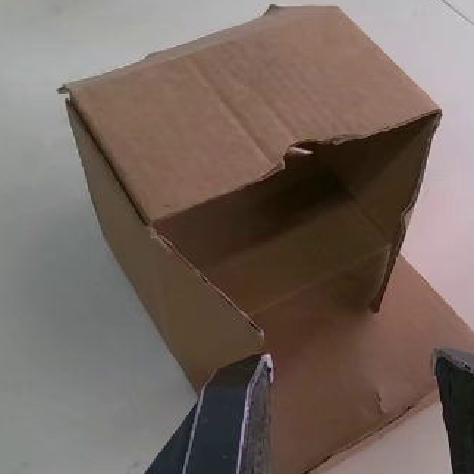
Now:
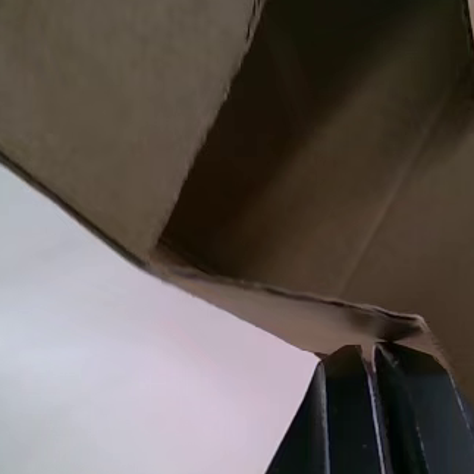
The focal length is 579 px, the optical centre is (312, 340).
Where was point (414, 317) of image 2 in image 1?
moved
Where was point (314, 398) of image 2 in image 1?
on the gripper
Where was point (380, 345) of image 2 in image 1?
on the gripper
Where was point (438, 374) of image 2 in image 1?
on the gripper
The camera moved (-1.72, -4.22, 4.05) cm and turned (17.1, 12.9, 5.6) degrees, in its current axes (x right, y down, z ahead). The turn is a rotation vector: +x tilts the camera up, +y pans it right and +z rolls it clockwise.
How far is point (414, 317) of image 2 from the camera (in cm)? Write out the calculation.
In image 1: it moved, so can't triangulate
Estimated depth ≈ 8.6 cm
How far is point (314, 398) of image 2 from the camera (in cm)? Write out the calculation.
In image 1: it moves with the camera, so can't triangulate
Estimated depth ≈ 7.8 cm
